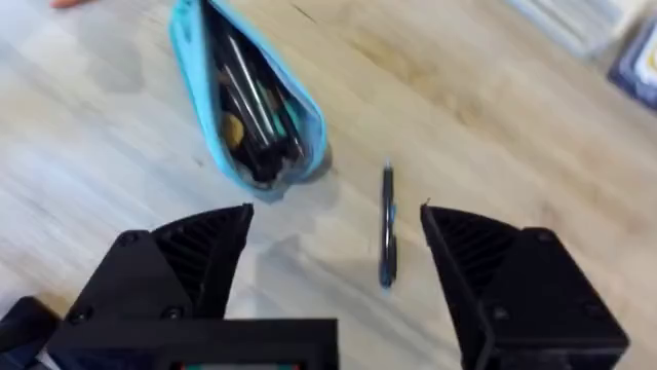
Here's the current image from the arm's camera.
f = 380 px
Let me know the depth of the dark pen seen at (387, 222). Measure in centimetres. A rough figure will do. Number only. 40
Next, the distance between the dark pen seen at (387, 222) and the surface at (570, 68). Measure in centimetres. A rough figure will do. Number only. 31
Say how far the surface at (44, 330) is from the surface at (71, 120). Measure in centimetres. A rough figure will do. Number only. 21
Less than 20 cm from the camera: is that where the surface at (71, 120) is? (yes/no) no
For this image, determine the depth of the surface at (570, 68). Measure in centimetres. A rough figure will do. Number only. 47
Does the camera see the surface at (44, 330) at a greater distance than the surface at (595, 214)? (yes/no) no
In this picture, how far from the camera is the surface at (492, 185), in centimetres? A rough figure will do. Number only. 43
